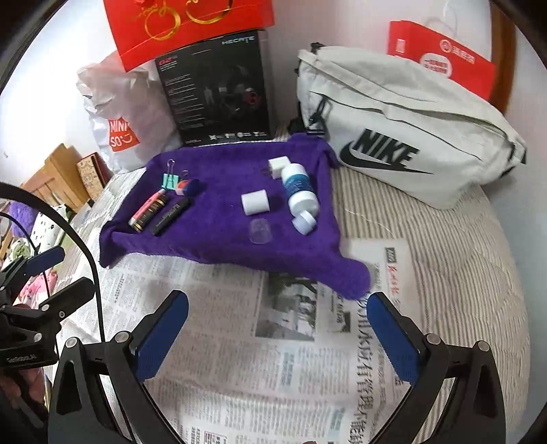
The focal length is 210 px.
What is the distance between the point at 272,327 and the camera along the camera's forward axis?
0.20 meters

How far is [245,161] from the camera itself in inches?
13.70

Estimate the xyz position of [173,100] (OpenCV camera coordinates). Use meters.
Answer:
(-0.213, -0.271, 0.330)

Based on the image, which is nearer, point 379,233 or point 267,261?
point 267,261

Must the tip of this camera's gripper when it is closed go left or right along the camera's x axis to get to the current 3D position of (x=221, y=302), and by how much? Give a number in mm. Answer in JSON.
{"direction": "left", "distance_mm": 64}

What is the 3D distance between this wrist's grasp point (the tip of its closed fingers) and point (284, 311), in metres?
0.09

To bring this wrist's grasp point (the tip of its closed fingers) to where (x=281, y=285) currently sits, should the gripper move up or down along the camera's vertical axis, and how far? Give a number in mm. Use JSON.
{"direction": "down", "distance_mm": 23}

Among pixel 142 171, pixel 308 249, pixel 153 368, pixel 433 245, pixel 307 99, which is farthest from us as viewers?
pixel 142 171

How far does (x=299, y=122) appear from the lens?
0.40 meters

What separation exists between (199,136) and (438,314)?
0.53 metres

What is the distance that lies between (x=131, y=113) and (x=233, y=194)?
10.77 inches

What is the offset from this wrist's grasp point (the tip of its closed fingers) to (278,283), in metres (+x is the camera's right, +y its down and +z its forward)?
(0.000, 0.021, 0.098)

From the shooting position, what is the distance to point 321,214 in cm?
24.0

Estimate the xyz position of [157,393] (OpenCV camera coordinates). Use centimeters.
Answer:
(-13.2, 17.7, 15.0)

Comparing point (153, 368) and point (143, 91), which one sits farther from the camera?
point (143, 91)

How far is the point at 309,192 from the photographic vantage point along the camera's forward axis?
250 mm

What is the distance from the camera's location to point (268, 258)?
0.699 ft

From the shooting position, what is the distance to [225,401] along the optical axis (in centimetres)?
14.8

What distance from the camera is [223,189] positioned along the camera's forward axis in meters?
0.32

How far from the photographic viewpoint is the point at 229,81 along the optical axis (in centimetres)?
30.3

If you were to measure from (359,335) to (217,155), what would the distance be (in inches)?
13.88

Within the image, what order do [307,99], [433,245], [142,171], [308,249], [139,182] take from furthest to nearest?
[142,171] > [139,182] > [307,99] > [433,245] > [308,249]

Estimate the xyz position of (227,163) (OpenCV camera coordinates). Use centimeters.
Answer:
(-8.9, -12.2, 35.4)

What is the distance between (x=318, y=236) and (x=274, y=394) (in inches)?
6.56

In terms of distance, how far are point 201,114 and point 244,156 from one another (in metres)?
0.15

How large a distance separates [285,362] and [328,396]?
55mm

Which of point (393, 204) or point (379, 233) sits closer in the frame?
point (379, 233)
